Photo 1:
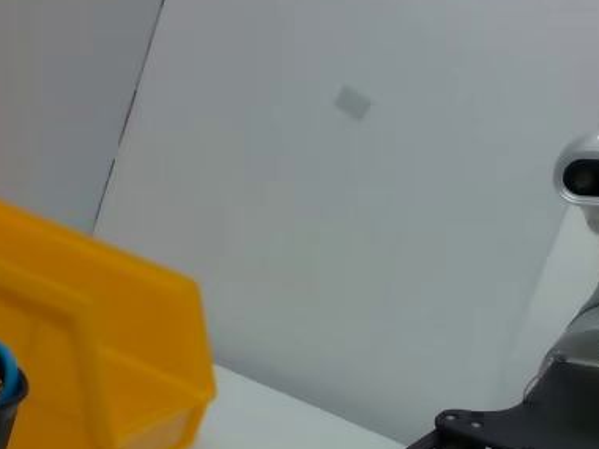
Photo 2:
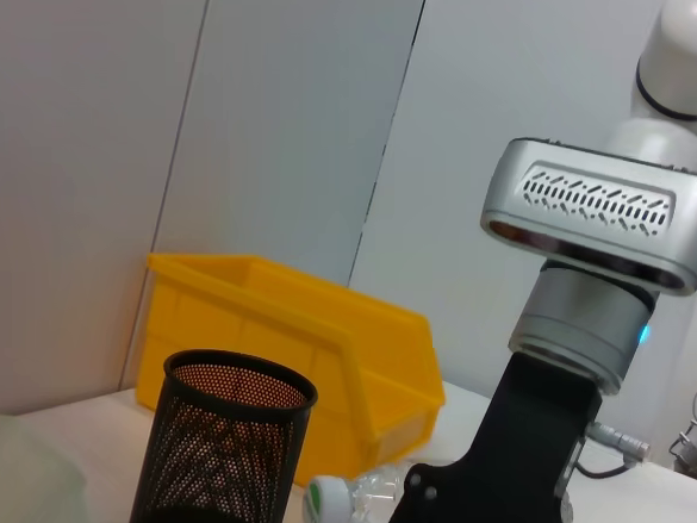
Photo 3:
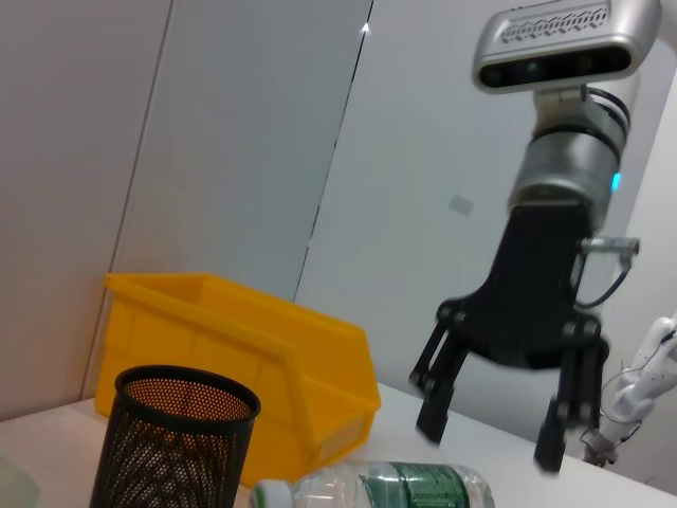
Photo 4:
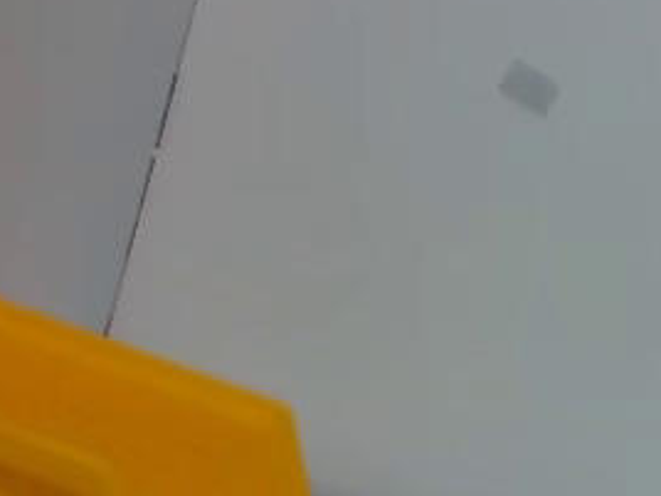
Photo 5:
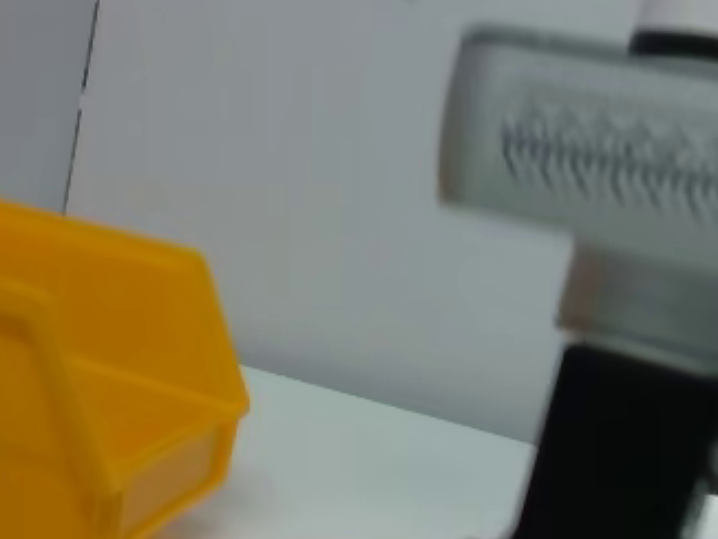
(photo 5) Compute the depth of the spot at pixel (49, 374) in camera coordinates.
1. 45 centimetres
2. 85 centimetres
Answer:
1
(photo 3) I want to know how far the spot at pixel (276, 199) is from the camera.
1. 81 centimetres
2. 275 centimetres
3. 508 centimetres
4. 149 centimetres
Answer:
1
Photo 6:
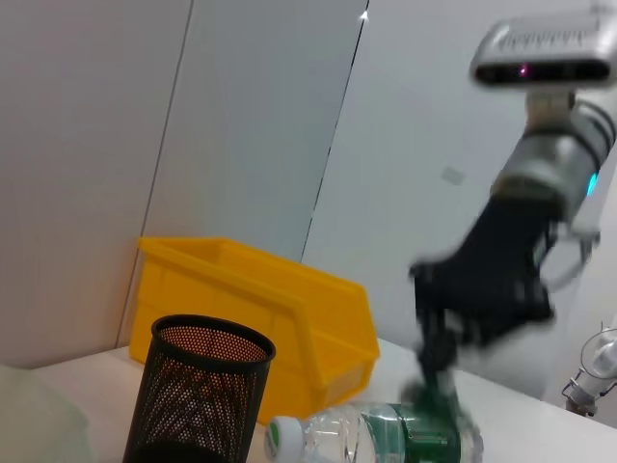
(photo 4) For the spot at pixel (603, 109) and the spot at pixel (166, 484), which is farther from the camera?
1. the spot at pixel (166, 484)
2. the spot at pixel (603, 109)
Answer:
2
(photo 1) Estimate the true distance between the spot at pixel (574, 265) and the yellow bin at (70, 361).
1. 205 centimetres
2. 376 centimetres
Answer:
1
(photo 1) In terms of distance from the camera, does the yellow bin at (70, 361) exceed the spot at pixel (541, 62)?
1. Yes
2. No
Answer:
2
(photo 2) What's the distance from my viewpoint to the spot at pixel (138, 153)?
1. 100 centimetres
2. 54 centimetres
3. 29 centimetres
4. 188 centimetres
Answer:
2
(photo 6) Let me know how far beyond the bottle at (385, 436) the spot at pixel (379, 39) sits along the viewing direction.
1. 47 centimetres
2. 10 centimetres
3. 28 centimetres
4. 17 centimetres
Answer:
1
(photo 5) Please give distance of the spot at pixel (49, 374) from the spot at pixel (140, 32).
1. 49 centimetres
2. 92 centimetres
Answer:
1
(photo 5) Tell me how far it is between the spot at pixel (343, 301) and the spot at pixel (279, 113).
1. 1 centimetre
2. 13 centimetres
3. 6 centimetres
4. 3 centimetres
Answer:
2
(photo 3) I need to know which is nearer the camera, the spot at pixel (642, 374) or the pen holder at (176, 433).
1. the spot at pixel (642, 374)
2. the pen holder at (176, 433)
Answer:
2
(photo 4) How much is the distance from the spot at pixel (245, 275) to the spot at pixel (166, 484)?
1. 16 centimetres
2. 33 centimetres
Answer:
2
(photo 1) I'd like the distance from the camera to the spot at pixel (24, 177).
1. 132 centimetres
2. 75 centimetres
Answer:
2
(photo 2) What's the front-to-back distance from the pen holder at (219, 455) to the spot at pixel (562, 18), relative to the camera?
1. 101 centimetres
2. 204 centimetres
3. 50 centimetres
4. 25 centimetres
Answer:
3
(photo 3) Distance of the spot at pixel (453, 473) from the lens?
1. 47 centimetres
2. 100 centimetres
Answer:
1
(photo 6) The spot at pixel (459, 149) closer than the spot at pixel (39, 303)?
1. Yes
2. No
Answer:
2
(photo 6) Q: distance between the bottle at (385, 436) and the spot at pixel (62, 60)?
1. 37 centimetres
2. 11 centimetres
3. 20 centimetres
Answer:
1
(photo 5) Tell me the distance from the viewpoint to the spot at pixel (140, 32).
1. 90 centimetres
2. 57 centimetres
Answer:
1
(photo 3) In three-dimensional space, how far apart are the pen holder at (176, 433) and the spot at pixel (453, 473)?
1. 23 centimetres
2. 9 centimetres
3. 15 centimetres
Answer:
1
